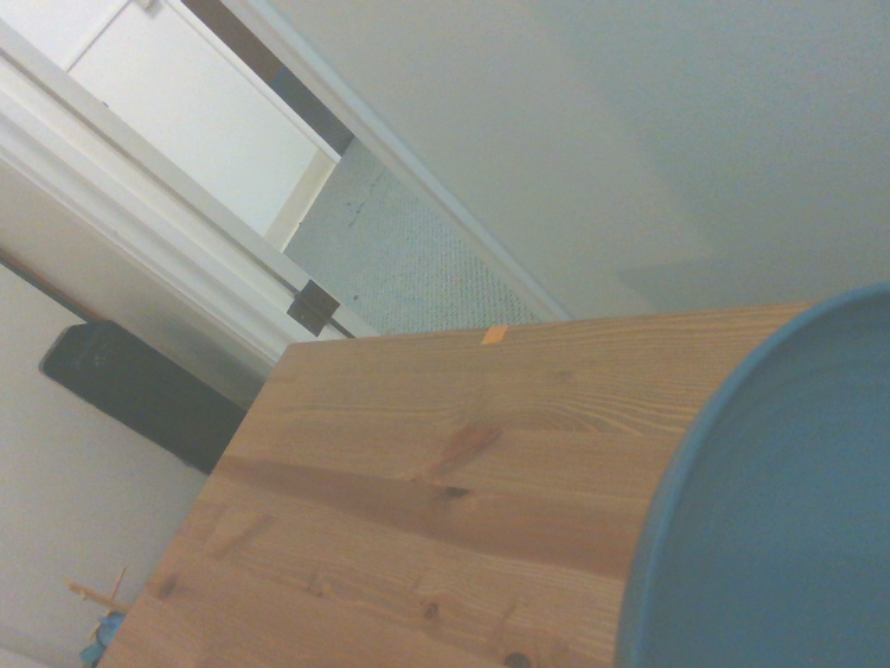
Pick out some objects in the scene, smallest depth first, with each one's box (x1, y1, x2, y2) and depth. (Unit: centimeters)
1. black speaker: [40, 321, 245, 473]; 198.6 cm
2. blue object: [79, 612, 125, 667]; 212.7 cm
3. white door: [0, 0, 374, 358]; 315.5 cm

